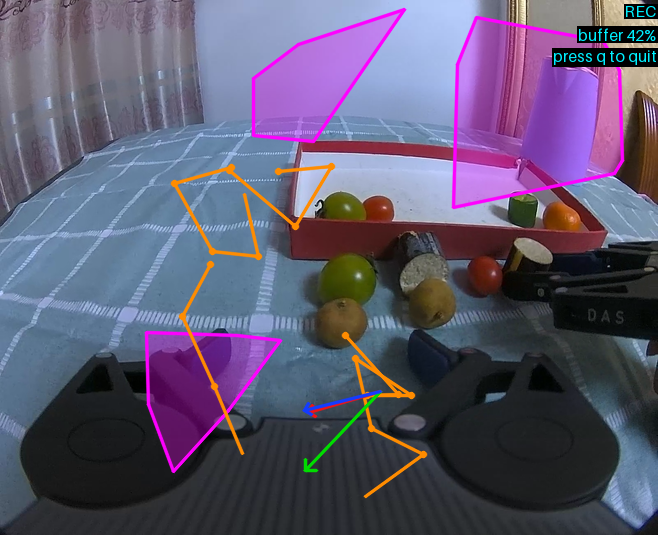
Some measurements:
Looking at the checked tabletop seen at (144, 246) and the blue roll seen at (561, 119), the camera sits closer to the checked tabletop.
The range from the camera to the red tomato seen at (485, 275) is 0.181m.
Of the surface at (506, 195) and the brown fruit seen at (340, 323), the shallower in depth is the brown fruit seen at (340, 323).
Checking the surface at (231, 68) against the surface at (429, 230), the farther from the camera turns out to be the surface at (231, 68).
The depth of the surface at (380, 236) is 0.202m.
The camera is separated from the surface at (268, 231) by 0.248m.
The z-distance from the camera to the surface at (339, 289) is 0.165m.
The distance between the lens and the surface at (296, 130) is 0.529m.
